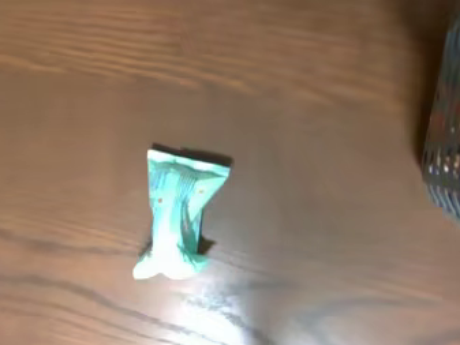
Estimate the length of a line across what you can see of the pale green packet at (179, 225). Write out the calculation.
Real size: about 12.0 cm
Endpoints: (173, 279), (188, 159)
Size in the image = sqrt((188 - 173)^2 + (279 - 159)^2) = 121 px
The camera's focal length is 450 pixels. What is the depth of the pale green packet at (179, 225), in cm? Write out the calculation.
Depth = focal length * real size / size in the image = 450 * 12.0 / 121 = 44.6 cm
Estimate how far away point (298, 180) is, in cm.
45.0
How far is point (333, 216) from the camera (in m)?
0.441
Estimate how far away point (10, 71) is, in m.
0.526
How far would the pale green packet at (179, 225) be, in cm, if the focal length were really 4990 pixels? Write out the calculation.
Depth = focal length * real size / size in the image = 4990 * 12.0 / 121 = 494.9 cm
